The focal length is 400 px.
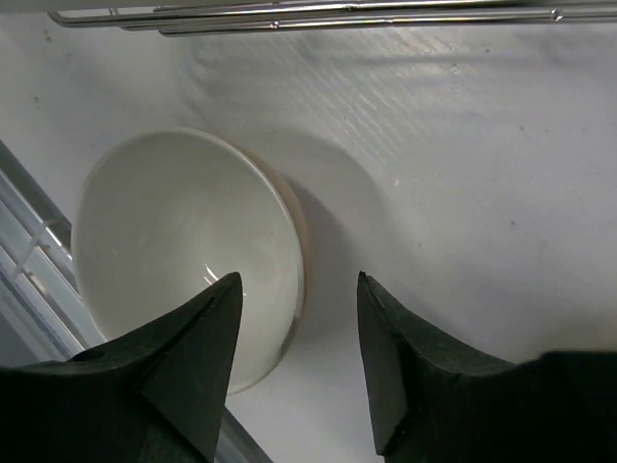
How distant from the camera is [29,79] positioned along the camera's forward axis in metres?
0.27

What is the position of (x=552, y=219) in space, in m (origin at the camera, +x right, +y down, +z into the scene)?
(0.106, -0.005, 0.172)

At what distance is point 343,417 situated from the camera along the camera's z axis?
0.22 meters

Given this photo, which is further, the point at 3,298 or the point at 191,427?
the point at 3,298

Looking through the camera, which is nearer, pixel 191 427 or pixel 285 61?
pixel 191 427

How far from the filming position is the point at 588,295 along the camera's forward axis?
0.17 meters

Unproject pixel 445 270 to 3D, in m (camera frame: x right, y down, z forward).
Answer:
(0.065, 0.019, 0.191)

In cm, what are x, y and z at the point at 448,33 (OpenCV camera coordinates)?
(6.1, -8.7, 17.4)

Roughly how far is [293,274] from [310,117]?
0.273ft

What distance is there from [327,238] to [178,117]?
0.11m

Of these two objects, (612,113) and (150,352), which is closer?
(150,352)

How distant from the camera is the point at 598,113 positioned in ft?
0.52

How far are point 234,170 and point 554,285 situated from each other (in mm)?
167

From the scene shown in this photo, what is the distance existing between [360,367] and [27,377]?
0.19 metres

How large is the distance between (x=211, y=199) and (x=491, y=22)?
6.39 inches

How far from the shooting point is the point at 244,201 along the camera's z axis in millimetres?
223

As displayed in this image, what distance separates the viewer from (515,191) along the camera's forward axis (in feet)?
0.57

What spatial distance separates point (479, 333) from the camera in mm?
190

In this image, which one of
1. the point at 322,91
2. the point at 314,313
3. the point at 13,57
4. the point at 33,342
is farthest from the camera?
the point at 33,342

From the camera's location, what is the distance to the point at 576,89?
0.16 metres

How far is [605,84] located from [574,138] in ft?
0.07

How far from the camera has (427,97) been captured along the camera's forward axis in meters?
0.18

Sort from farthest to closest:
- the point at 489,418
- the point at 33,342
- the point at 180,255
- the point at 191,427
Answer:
the point at 33,342
the point at 180,255
the point at 191,427
the point at 489,418
